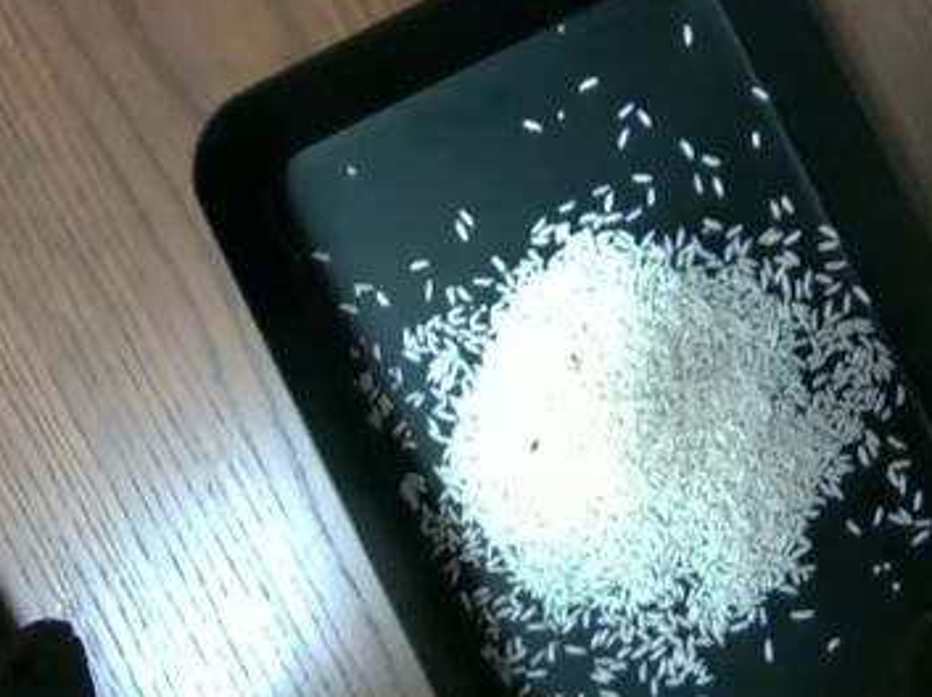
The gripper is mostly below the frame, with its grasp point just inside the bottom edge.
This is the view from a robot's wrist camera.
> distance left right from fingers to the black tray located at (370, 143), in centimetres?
Around 3.9 cm to the left.
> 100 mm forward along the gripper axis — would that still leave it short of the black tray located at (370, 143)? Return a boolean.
True
